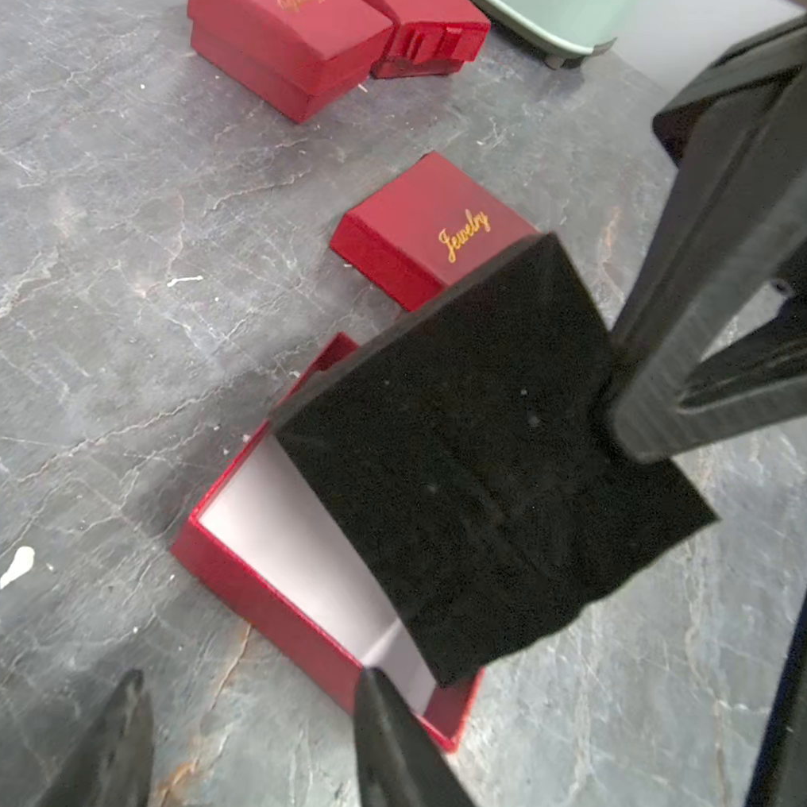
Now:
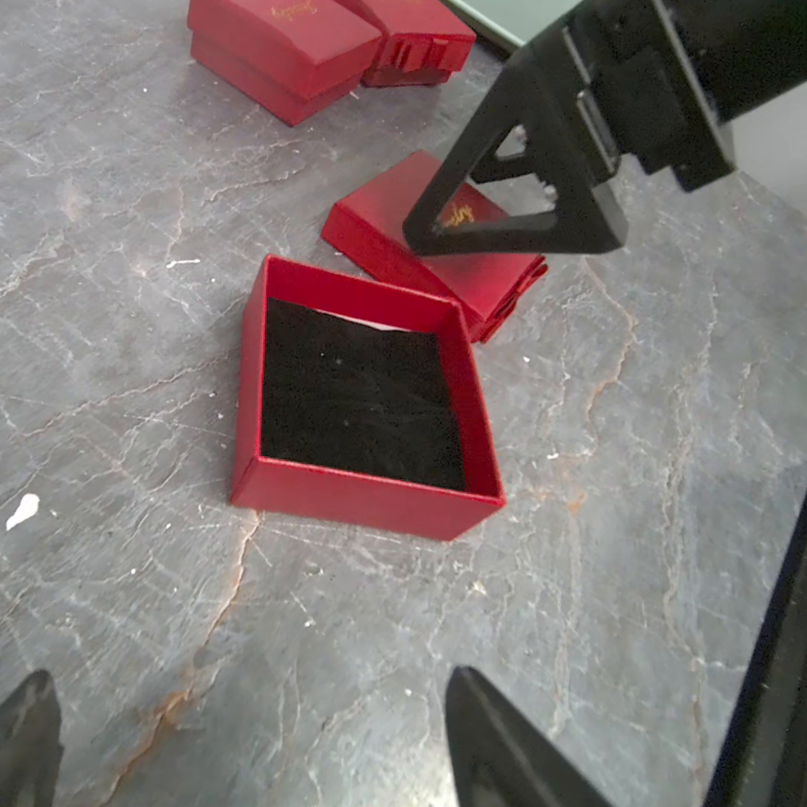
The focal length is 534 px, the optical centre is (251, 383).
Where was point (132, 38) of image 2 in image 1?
[128, 28]
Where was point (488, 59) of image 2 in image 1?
[501, 45]
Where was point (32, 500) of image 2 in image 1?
[27, 553]
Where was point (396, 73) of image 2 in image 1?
[407, 64]
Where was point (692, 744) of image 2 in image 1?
[715, 796]
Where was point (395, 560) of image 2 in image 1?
hidden
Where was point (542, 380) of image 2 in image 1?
hidden
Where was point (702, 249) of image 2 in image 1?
hidden
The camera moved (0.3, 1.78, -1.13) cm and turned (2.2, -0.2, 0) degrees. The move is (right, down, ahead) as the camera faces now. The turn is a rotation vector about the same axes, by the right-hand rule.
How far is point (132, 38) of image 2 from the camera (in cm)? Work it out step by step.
Same point in image 1: (128, 28)
Lens distortion: small, but non-square pixels can throw off triangulation
Depth ≈ 31.8 cm
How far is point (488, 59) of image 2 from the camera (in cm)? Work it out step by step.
Same point in image 1: (501, 45)
Lens distortion: small, but non-square pixels can throw off triangulation
Depth ≈ 45.1 cm
